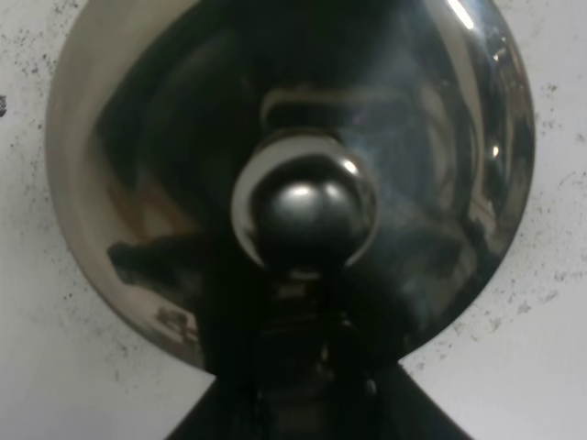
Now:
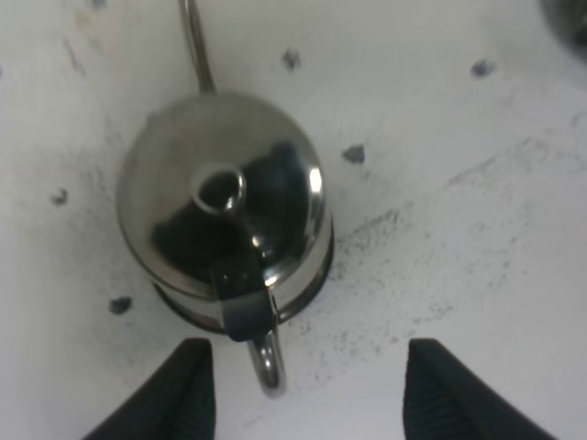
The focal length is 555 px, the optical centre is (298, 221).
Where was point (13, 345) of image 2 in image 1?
out of view
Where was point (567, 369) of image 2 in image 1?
out of view
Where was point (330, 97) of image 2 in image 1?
out of view
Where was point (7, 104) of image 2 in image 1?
out of view
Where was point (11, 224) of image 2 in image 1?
out of view
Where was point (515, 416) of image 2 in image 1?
on the gripper
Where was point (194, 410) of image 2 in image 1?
on the gripper
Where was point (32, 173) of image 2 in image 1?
out of view
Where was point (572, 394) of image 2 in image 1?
out of view
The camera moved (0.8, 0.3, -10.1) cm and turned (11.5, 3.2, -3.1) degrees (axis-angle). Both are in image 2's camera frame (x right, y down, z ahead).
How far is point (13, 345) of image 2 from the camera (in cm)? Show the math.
Match in image 1: out of view, so can't triangulate
Depth by eye: about 26.0 cm
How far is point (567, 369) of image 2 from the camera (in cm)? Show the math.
Match in image 1: out of view, so can't triangulate
Depth by eye: about 25.1 cm
